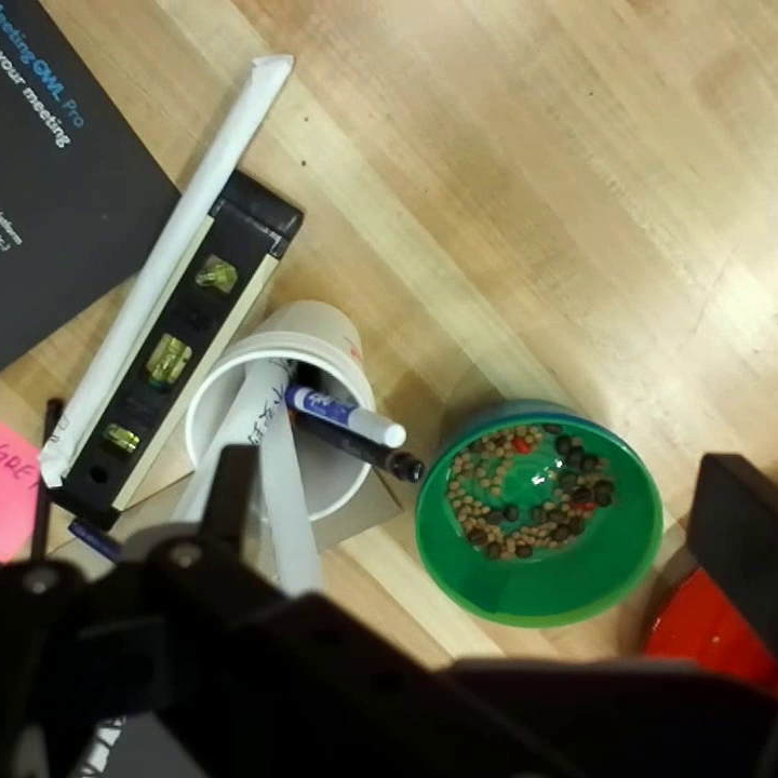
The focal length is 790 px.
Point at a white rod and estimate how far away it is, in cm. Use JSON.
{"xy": [273, 66], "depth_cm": 35.7}
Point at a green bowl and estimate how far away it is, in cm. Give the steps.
Position in the image: (547, 590)
Edges: (437, 460), (638, 580)
Size in the image = √((638 − 437)² + (580 − 460)²) = 234 px
True size ≈ 11.7 cm
Depth = focal length × true size ÷ size in the image = 790 × 11.7 ÷ 234 = 39.5 cm
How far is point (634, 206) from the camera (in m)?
0.38
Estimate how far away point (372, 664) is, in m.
0.09
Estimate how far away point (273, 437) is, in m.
0.35
